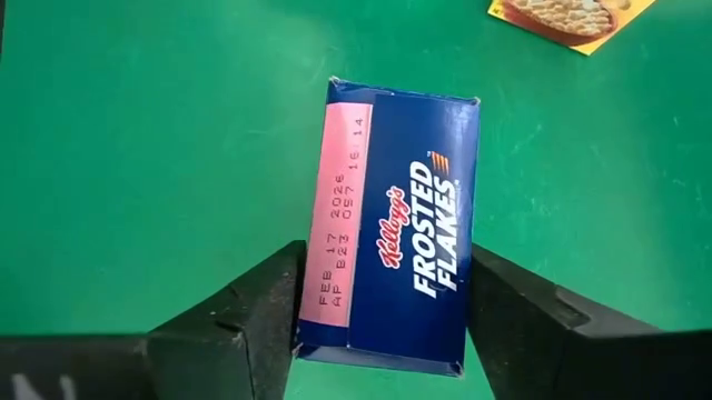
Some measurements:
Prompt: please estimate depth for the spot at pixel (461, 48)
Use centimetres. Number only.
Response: 22.9

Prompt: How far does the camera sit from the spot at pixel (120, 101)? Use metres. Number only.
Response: 0.215

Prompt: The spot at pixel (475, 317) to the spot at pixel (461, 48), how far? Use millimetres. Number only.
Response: 189

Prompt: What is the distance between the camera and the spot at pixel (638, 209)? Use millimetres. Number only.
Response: 215

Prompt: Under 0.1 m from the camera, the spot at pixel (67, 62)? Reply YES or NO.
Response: NO

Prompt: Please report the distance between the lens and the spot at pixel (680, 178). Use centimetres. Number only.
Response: 21.9

